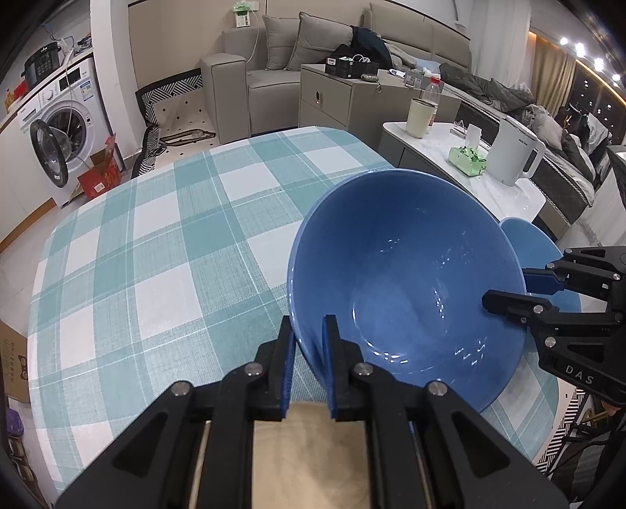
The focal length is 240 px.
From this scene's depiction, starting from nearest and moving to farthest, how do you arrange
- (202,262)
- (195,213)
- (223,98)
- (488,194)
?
(202,262), (195,213), (488,194), (223,98)

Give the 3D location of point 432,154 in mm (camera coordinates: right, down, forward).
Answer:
(382, -333, 632)

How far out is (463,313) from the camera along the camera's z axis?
16.4cm

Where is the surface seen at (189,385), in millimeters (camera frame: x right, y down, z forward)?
(-40, 42, 64)

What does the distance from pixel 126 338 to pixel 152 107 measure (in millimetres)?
1967

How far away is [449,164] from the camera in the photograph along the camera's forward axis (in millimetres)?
607

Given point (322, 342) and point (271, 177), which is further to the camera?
point (271, 177)

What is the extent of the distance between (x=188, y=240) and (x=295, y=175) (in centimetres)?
18.4

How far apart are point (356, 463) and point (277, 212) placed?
288mm

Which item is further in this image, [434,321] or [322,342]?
[434,321]

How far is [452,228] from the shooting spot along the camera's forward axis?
0.558ft

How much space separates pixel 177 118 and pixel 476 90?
245.3 cm

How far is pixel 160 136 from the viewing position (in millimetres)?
1373

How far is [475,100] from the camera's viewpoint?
1.127 meters

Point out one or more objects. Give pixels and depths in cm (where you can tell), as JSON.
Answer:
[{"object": "white side table", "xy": [479, 190], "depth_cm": 54.5}, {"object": "large dark blue bowl", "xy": [403, 282], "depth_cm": 19.3}, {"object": "kettle", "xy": [513, 153]}, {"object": "tan plate", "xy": [309, 450], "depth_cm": 14.2}, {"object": "smaller light blue bowl", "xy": [536, 251]}]

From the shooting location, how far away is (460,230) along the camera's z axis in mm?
166

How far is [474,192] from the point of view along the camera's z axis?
531mm

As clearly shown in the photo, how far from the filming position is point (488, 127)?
102.8 cm
